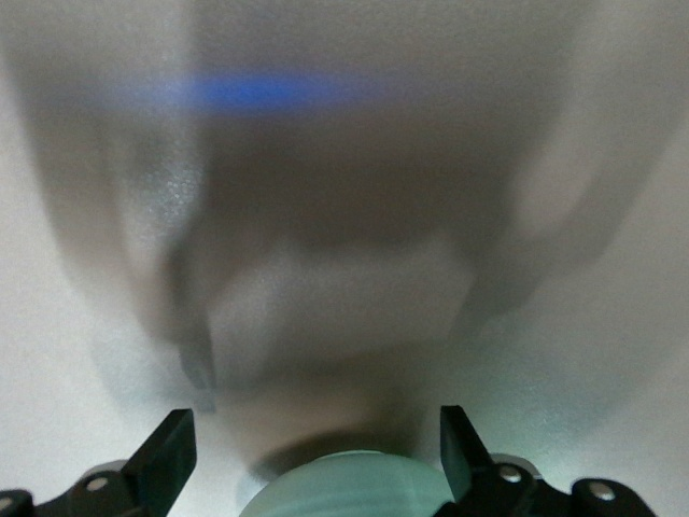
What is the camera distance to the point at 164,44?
0.279 feet

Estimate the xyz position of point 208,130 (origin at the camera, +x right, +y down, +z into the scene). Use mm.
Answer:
(-32, -30, 97)

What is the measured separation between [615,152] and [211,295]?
0.123 meters

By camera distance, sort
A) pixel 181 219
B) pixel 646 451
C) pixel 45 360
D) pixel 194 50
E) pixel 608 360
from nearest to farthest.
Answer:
1. pixel 194 50
2. pixel 181 219
3. pixel 45 360
4. pixel 608 360
5. pixel 646 451

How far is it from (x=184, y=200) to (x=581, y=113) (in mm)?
103

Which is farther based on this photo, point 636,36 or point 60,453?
point 60,453

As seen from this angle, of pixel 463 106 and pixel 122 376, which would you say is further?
pixel 122 376

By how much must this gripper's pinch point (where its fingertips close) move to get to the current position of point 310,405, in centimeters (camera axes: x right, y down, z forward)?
(-0.4, 0.0, 0.9)

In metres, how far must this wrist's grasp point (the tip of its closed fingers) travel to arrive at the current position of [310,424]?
0.022

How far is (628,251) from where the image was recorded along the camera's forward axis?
0.445ft

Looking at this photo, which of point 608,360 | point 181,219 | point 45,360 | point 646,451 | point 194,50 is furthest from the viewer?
point 646,451

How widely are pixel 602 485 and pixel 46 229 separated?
0.496 feet

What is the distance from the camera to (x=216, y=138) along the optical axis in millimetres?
98

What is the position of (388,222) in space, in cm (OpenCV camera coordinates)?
(1.2, -1.1, 11.8)

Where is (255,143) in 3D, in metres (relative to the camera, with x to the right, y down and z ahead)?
(-0.022, -0.028, 0.100)

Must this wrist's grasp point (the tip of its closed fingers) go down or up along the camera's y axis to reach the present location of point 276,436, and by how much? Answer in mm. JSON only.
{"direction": "down", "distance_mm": 19}

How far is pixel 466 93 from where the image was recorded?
3.85 inches

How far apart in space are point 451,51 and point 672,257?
11.0 centimetres

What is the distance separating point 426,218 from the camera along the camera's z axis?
11.9 centimetres

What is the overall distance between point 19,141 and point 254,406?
12.0cm

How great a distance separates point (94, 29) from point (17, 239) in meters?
0.062

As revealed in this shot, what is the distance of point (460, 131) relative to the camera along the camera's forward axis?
0.104m

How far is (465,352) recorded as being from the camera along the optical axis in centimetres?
16.1

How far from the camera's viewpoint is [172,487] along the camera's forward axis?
0.130 m

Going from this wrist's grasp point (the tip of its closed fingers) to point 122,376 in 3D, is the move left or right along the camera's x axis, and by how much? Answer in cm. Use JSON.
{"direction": "left", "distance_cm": 7.0}

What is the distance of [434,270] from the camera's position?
0.132 metres
